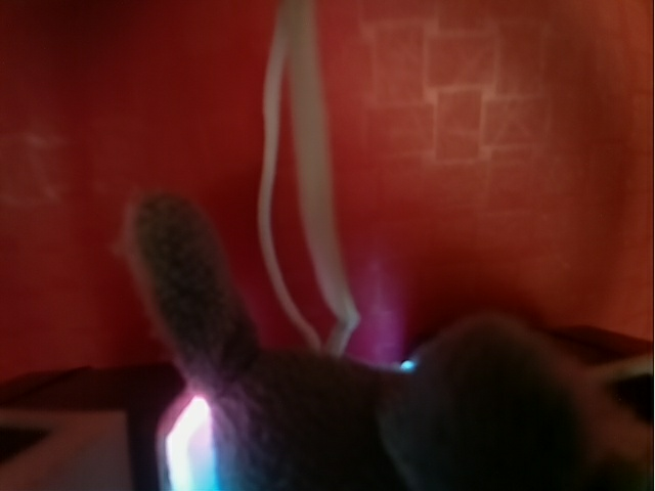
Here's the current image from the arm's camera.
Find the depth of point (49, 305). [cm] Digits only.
6.1

